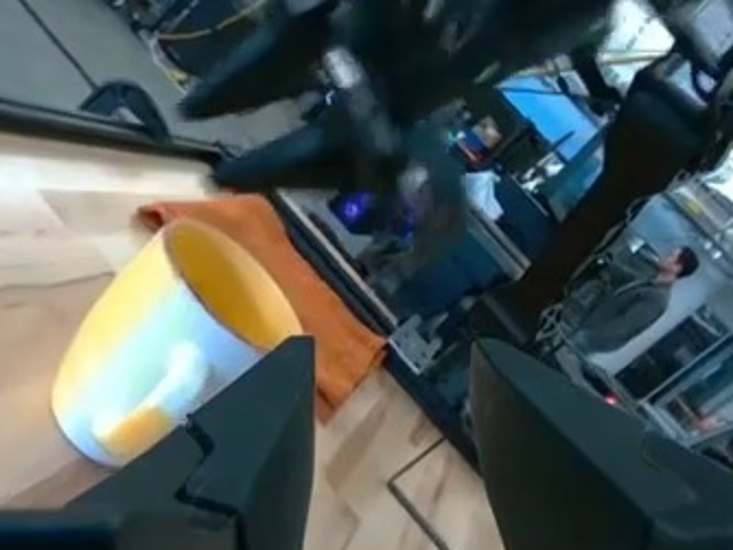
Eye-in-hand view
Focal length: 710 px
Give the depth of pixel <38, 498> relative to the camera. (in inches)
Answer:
11.7 inches
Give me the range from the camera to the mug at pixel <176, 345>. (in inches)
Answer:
11.6 inches
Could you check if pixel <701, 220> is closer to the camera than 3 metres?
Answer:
no
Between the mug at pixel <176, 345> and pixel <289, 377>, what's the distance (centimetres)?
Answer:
21.7 centimetres
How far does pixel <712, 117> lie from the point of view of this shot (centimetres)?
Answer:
52.6 centimetres
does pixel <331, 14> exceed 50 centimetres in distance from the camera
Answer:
no
